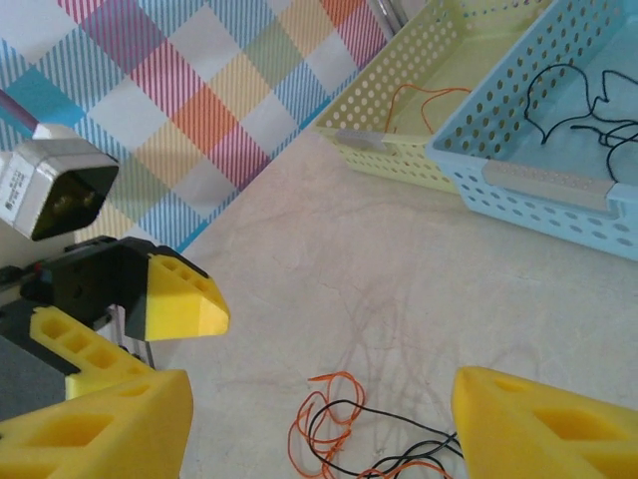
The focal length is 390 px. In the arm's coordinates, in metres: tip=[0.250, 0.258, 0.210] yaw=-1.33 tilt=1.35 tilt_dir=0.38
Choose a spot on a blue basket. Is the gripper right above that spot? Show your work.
Blue basket: pixel (554, 189)
Going straight down, the gripper lands: below the image
Offset right in the image ~ 0.098 m
Offset up in the image ~ 0.148 m
Image right, in the arm's axes = (cos(yaw), sin(yaw)) = (cos(-1.33), sin(-1.33)) = (0.238, -0.971)
Image up, in the arm's axes = (-sin(yaw), cos(yaw)) = (0.971, 0.238)
Move = offset right * image right + offset up * image up = 0.098 * (0.238, -0.971) + 0.148 * (0.971, 0.238) = (0.167, -0.060) m
Target = tip + move = (0.250, 0.258) + (0.167, -0.060) = (0.417, 0.198) m
Length of the move = sqrt(0.167**2 + (-0.060)**2) = 0.177 m
Lined up (within 0.02 m)? 0.177 >= 0.02, so no
